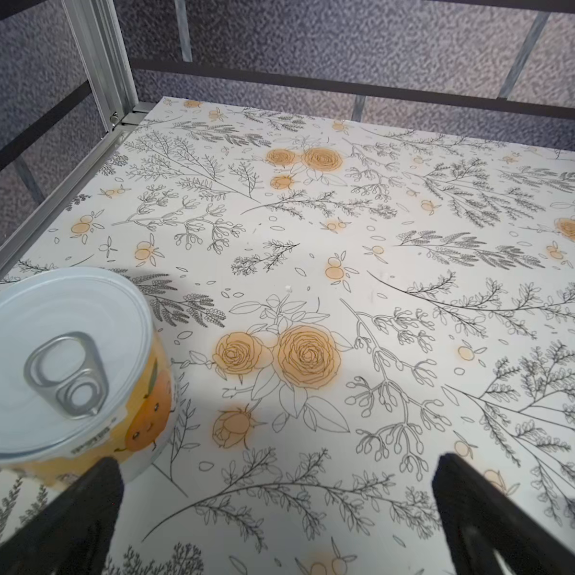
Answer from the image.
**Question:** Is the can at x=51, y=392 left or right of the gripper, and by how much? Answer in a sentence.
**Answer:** I'd say 7.8 cm left.

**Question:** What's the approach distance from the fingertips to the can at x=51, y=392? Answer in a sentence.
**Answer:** The can at x=51, y=392 is 2.3 cm ahead.

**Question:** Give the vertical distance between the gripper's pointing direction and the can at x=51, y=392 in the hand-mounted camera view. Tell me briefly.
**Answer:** Target offset 0.6 cm up.

